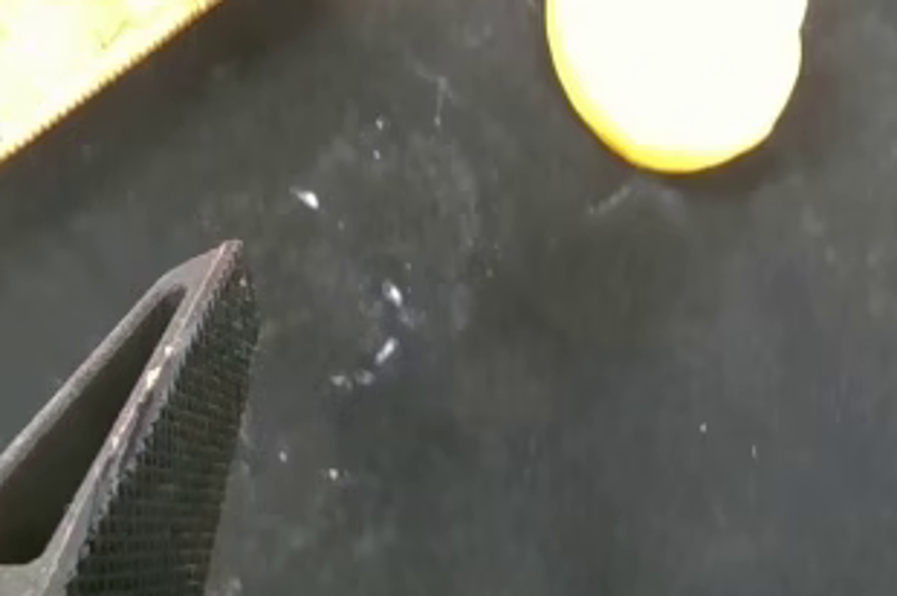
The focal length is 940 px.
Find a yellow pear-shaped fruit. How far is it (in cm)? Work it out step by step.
Pixel: (675, 4)
Edges: (552, 40), (800, 30)
Apparent size = sqrt((800 - 552)**2 + (40 - 30)**2) = 248 px
Physical size ~ 6.7 cm
Depth = focal length * physical size / apparent size = 940 * 6.7 / 248 = 25.4 cm
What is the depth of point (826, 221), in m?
0.280
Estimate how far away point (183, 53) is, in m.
0.273
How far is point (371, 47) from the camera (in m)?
0.280
